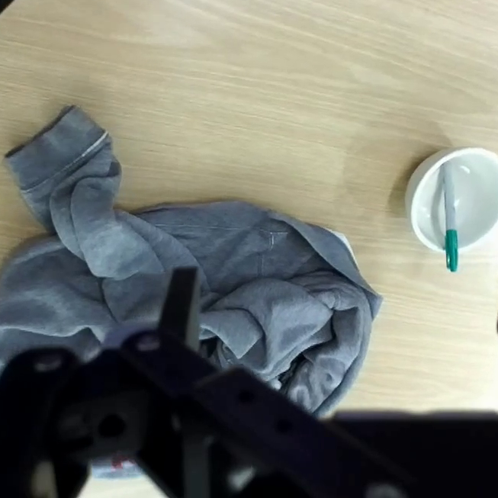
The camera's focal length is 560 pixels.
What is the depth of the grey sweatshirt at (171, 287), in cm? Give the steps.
Physical size ~ 41.0 cm
Edges: (20, 246), (368, 340)
Apparent size = sqrt((368 - 20)**2 + (340 - 246)**2) = 360 px
Distance from the camera = focal length * physical size / apparent size = 560 * 41.0 / 360 = 63.8 cm
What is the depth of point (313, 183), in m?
0.671
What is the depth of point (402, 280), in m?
0.758
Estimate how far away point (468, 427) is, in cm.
9.4
